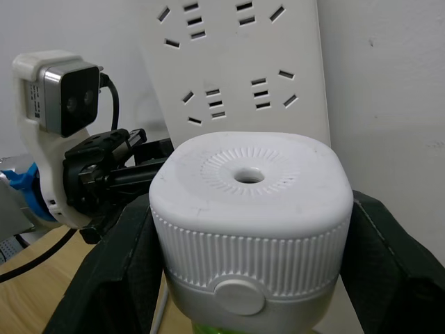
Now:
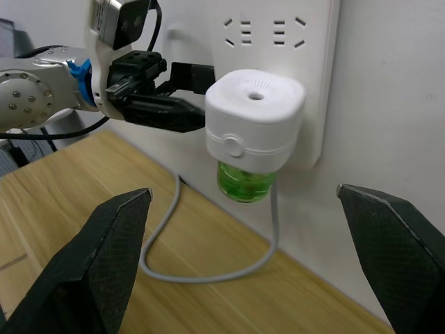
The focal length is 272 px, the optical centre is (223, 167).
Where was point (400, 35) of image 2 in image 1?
[387, 86]
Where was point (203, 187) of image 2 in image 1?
hidden
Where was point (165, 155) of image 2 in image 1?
hidden
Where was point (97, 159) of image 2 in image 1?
[69, 255]
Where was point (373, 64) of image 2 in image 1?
[365, 117]
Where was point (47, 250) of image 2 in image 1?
out of view
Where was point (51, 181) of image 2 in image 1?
[15, 296]
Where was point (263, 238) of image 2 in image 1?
hidden
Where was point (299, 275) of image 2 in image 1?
out of view
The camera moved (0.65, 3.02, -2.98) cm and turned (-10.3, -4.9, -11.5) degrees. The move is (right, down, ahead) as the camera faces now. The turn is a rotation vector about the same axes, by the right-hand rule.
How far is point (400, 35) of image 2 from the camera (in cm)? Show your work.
Match in image 1: (387, 86)
Lens distortion: small
Without the rotation = (387, 86) rotated by (10.3, 4.9, 11.5) degrees = (453, 65)
Shift in x = 453 - 400 = 53 px
Pixels from centre = 453 - 223 = 230 px
Depth = (focal length * move right - pixels from centre * move ahead) / shift = (272 * 0.65 - 230 * (-2.98)) / 53 = (176.8 - (-685.4)) / 53 = 862.2 / 53 = 16.3 cm
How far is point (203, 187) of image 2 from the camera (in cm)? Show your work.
Match in image 1: hidden, so can't triangulate
Estimated depth ~ 44.7 cm
